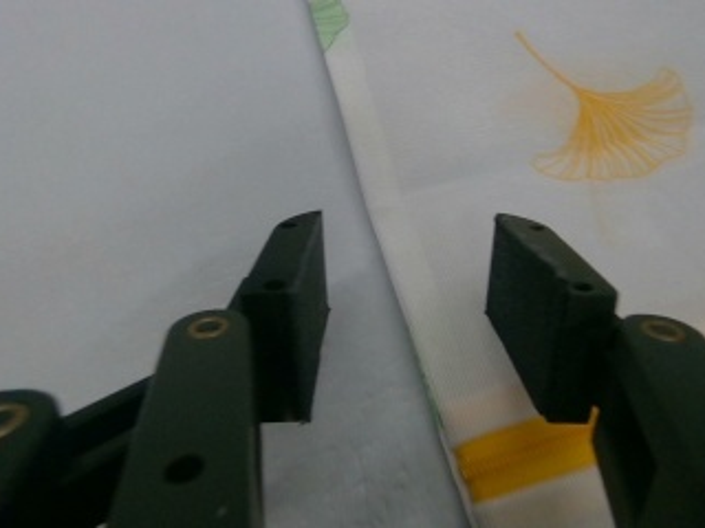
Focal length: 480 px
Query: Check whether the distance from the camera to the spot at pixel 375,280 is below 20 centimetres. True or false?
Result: True.
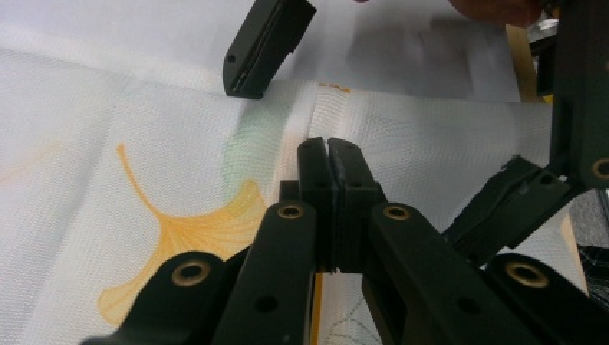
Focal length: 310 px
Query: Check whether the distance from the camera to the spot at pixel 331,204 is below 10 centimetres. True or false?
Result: True.
